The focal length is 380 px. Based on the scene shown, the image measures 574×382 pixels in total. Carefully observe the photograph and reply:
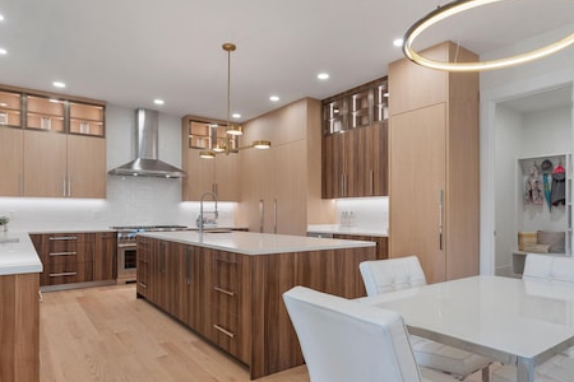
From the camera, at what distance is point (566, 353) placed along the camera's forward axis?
1795 mm

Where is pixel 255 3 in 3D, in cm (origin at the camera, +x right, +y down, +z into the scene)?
(-25, -155, 321)

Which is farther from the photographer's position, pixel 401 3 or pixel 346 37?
pixel 346 37

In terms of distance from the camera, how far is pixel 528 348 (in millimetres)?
1047

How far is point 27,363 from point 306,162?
171 inches

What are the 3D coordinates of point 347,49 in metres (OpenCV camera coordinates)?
(0.65, -1.50, 4.03)

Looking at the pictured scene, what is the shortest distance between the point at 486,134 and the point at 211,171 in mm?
4669

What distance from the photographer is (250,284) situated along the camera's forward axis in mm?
2491

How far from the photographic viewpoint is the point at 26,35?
3.87 m

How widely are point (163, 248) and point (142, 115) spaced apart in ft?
10.8

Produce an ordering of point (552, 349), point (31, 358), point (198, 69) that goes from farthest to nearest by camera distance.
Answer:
point (198, 69)
point (31, 358)
point (552, 349)

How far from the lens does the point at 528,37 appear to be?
368 centimetres

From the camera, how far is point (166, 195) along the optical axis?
22.6 feet

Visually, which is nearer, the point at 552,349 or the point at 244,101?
the point at 552,349

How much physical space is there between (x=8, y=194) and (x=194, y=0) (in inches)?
159

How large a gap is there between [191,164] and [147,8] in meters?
3.75

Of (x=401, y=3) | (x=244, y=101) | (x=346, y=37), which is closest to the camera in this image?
(x=401, y=3)

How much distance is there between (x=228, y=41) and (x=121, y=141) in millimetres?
3401

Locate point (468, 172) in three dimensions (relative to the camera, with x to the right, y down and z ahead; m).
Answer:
(1.93, -0.19, 3.91)

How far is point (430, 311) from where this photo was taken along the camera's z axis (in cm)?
146

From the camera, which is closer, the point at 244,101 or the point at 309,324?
the point at 309,324

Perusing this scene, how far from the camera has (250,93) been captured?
5.64 m

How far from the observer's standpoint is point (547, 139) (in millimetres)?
5555
